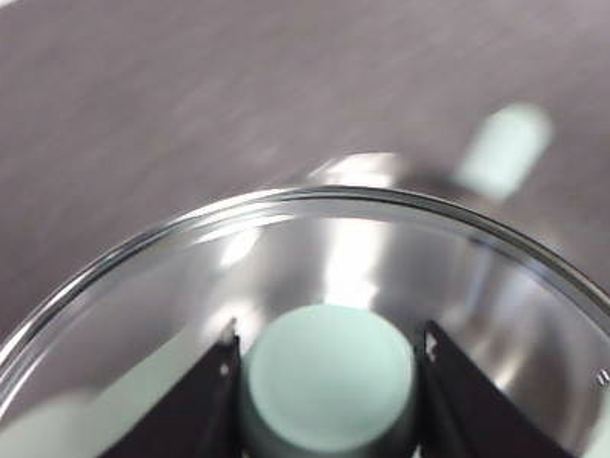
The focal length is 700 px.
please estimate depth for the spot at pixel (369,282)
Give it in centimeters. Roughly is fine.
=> 19 cm.
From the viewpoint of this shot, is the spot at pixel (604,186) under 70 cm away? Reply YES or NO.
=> YES.
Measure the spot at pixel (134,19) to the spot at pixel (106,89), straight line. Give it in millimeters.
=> 88 mm.
